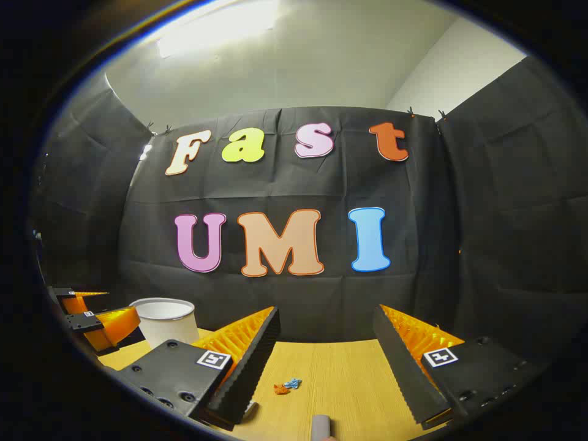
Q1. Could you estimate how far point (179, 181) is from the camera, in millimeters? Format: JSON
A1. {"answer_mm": 1003}

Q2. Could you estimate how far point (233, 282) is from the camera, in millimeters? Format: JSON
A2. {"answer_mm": 833}

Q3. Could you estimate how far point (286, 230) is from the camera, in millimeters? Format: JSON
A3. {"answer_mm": 871}

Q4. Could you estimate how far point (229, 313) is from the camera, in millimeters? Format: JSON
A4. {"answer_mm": 797}

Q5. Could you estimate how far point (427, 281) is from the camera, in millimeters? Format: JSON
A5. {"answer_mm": 765}

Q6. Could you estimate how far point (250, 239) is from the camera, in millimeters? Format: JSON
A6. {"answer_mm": 878}

